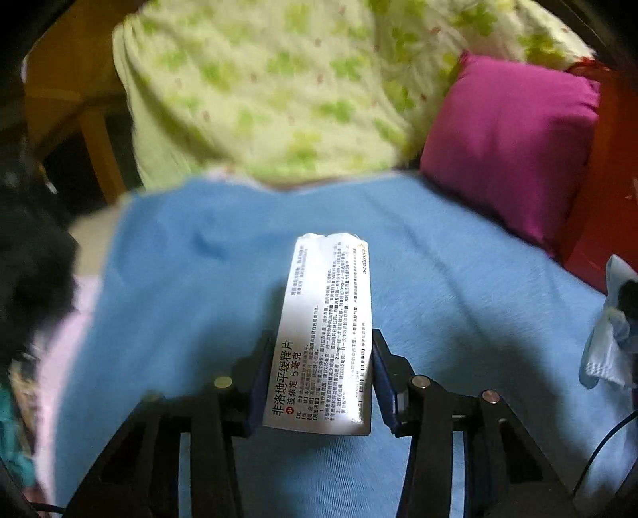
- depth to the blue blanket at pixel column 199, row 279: 0.31m
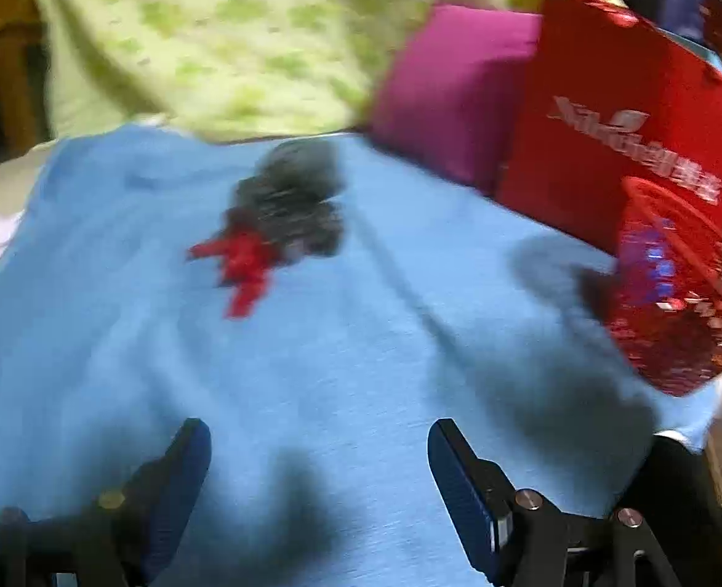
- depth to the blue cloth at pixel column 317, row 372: 0.26m
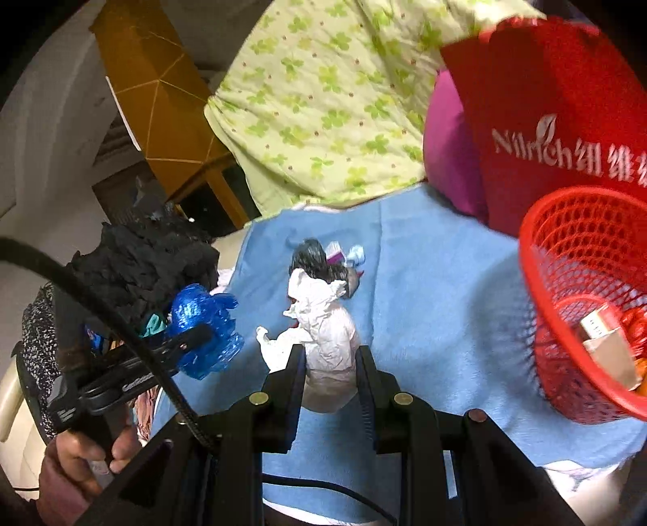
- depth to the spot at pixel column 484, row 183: 0.32m
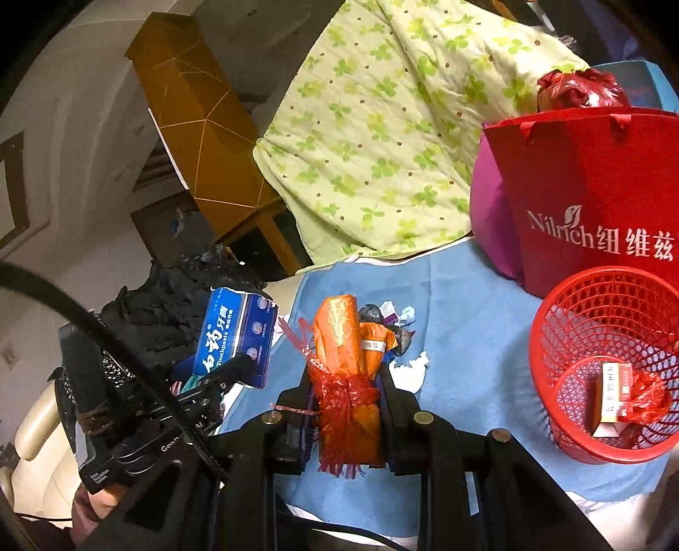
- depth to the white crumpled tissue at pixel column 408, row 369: 0.41m
